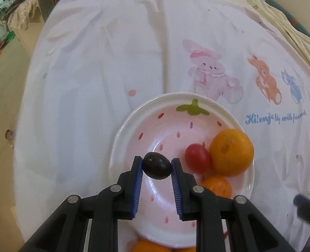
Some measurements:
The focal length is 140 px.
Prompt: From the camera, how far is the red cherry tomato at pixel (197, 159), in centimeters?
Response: Around 16.0 cm

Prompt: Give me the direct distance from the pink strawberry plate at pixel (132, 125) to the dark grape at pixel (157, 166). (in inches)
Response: Around 2.7 in

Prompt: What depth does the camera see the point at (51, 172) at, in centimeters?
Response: Around 11.9 cm

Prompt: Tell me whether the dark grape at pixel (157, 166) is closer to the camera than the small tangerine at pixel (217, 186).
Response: Yes

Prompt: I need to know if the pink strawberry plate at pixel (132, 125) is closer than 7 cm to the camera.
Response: No

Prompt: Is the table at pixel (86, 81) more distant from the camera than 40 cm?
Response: No

